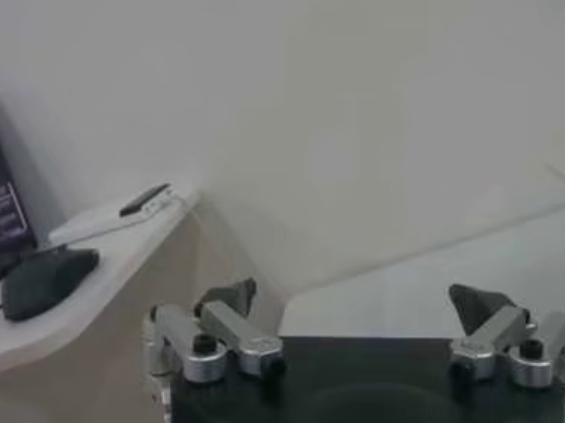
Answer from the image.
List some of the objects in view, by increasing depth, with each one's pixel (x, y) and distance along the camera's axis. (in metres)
black computer mouse: [39, 283], 0.451 m
white power strip: [119, 214], 0.645 m

